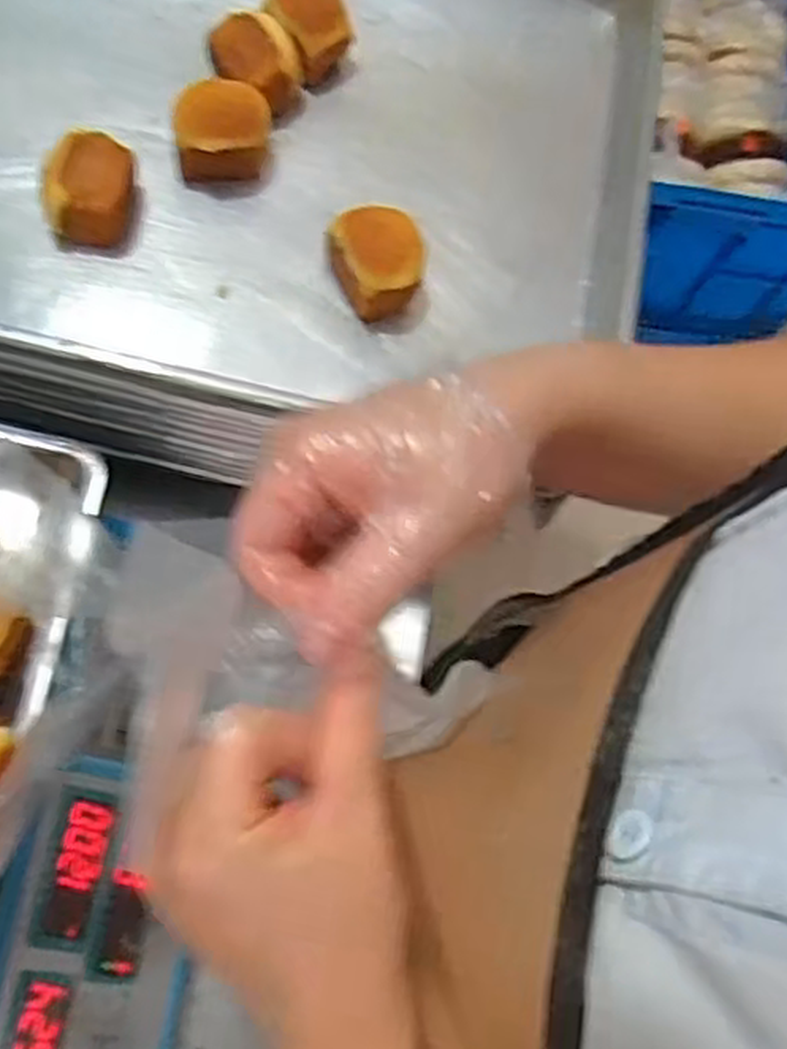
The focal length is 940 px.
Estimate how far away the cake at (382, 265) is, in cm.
55.8
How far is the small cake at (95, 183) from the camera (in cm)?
57.1
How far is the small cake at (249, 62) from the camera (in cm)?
61.0
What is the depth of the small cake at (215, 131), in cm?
59.1
